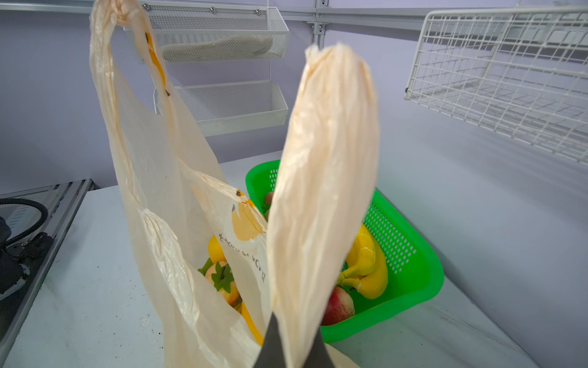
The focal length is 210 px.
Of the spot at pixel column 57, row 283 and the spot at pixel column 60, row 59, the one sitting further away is the spot at pixel column 60, row 59.
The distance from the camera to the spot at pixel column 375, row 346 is 31.8 cm.
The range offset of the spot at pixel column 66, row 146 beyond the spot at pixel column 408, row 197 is 8.1 cm.
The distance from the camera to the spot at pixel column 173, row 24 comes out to 48.5 cm.
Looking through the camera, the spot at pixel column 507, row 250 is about 32.9 cm away.
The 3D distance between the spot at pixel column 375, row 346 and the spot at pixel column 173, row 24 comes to 73.0 cm.
